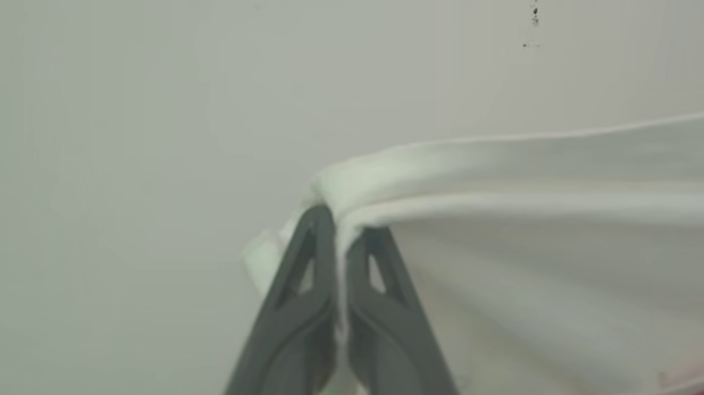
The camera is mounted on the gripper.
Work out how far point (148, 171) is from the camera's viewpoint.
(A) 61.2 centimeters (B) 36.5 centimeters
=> (B) 36.5 centimeters
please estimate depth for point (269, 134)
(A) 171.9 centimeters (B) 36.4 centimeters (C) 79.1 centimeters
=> (B) 36.4 centimeters
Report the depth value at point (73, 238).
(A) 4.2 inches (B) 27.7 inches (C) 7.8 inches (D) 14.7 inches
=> (D) 14.7 inches
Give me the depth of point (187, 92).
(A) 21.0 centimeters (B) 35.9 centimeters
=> (B) 35.9 centimeters
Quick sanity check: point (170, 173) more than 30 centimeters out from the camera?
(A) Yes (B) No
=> (A) Yes
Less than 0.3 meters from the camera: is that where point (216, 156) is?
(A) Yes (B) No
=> (B) No
